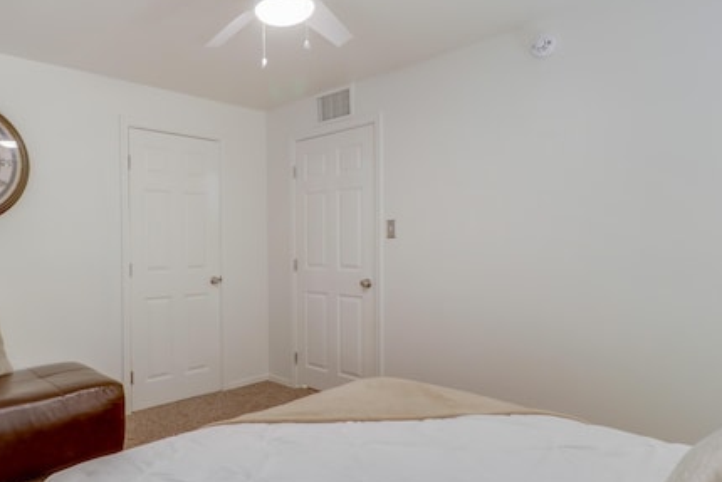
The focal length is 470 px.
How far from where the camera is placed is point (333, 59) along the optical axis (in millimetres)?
3152

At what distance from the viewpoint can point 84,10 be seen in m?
2.27

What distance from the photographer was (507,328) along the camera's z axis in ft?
9.65

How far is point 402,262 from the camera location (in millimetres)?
3403

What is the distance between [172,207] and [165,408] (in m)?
1.55

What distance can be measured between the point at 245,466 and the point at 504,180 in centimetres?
226

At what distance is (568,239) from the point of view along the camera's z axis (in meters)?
2.74

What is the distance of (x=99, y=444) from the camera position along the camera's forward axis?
7.70ft

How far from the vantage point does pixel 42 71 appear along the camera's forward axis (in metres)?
2.89

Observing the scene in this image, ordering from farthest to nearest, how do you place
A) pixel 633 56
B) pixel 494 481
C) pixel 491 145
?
pixel 491 145
pixel 633 56
pixel 494 481

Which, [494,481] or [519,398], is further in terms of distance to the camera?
[519,398]

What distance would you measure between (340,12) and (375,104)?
3.48 feet

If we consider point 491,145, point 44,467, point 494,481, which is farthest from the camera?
point 491,145

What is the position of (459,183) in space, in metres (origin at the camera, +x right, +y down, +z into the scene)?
(0.60, -0.36, 3.15)

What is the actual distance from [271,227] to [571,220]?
2.45 metres

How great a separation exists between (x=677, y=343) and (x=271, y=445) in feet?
6.65

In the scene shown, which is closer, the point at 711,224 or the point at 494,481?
the point at 494,481

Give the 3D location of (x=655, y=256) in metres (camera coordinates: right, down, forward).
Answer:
(1.38, 0.08, 2.49)

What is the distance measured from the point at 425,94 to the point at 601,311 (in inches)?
66.7

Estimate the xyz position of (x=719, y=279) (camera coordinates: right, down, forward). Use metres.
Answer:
(1.57, 0.18, 2.36)

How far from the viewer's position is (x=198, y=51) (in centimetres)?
284

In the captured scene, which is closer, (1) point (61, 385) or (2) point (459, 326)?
(1) point (61, 385)

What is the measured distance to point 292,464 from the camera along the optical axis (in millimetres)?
1311
